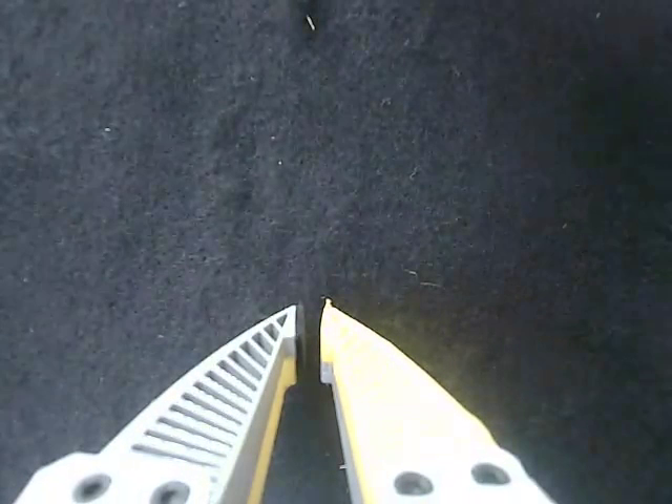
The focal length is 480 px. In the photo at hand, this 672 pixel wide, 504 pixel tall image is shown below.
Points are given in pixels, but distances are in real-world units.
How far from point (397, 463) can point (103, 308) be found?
10.3cm

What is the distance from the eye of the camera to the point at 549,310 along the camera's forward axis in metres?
0.137

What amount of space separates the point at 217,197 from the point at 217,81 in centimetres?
3.6

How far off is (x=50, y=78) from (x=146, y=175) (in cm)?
4.5

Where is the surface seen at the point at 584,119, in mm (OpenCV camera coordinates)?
(77, -38, 142)

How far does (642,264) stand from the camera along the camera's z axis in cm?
13.7

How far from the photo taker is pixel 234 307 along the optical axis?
14.0 cm

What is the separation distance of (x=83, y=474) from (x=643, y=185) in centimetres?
15.5

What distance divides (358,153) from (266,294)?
0.165 ft

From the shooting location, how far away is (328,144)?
5.67 inches

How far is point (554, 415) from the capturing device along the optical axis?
0.439 ft

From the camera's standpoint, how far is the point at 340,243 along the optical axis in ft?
0.462

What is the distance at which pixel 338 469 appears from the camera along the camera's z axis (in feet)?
0.422

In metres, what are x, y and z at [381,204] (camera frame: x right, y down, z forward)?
(0.017, -0.013, 0.142)

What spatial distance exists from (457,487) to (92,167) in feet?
0.433

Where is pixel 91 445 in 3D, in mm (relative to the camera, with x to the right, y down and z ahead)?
(-67, 58, 139)

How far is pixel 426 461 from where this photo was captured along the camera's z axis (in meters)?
0.076

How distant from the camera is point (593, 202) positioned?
13.9cm
